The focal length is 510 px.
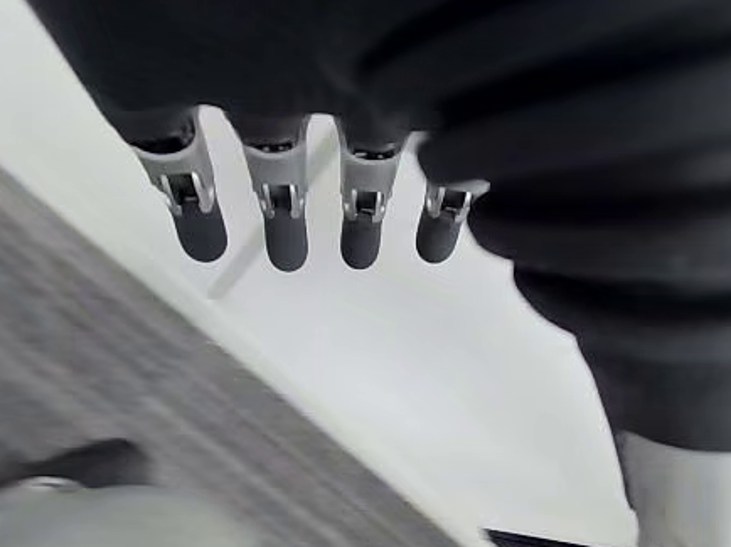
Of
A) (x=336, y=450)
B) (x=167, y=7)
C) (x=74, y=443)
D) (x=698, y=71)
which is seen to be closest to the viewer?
(x=698, y=71)

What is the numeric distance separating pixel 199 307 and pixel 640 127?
667 millimetres

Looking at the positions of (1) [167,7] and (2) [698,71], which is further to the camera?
(1) [167,7]

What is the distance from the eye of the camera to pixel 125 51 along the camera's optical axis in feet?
0.22

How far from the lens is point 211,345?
66.7cm

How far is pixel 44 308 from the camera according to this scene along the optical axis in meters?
0.59

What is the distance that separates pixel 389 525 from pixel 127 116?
0.74m

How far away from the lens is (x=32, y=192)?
0.62 m

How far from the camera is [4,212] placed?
60.1 cm

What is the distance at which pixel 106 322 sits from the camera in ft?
2.02

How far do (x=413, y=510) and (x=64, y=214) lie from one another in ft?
1.97

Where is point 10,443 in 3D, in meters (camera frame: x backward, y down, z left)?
(-0.544, 0.175, 0.360)

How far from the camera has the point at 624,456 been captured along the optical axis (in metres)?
0.07

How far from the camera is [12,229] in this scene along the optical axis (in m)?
0.60

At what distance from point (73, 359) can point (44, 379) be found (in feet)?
0.11

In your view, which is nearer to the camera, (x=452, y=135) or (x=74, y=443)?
(x=452, y=135)

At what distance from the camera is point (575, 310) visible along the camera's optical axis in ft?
0.19

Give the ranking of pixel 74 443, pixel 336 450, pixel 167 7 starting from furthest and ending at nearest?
pixel 336 450, pixel 74 443, pixel 167 7

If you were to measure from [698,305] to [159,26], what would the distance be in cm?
6.6

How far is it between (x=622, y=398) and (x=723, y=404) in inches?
0.45

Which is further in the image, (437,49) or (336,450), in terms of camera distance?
(336,450)

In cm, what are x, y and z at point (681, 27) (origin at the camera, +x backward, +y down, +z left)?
(-3.9, -1.9, -2.4)

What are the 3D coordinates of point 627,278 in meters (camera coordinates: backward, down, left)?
(-0.048, 0.000, -0.026)
